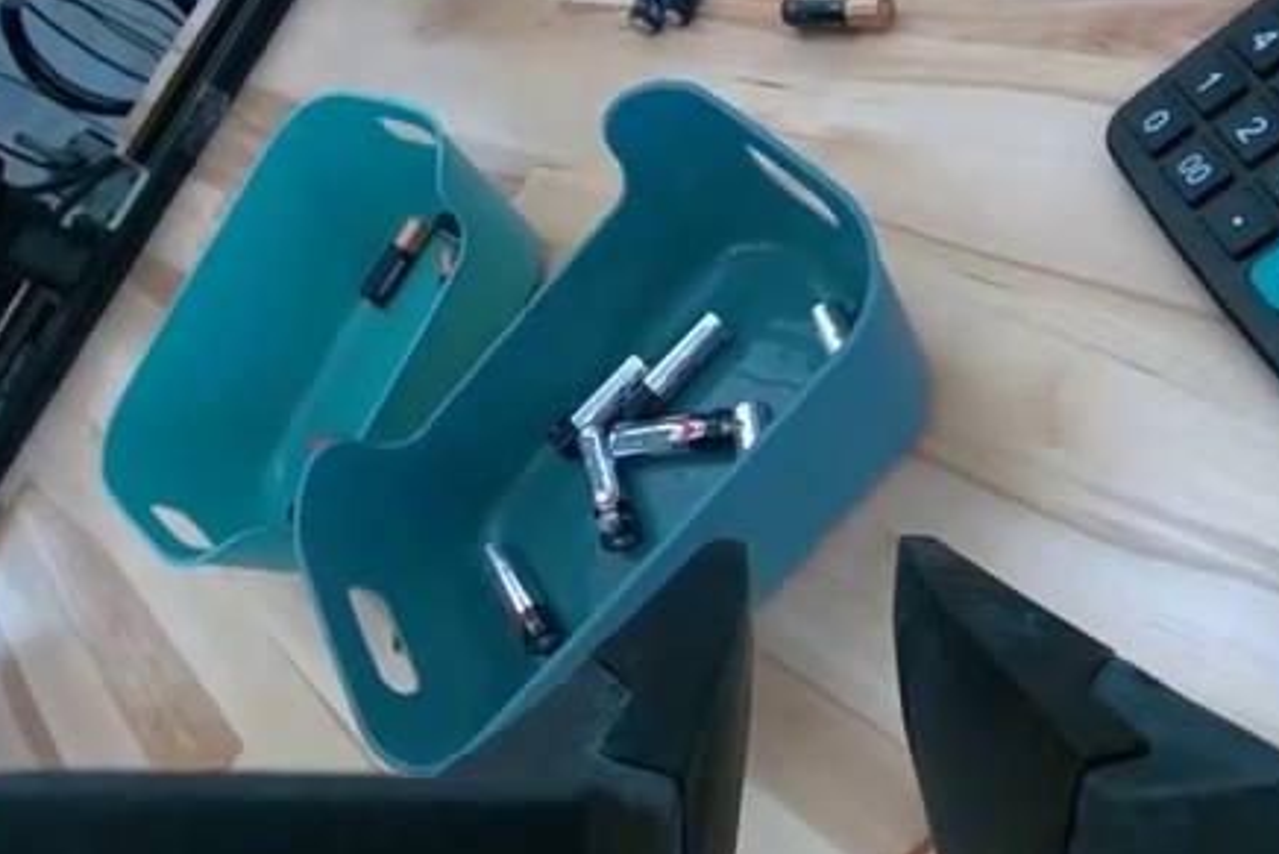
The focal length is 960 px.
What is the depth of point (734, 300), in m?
0.36
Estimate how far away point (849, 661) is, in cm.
28.7
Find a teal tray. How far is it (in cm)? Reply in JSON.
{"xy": [286, 368], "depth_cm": 47.3}
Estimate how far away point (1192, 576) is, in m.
0.24
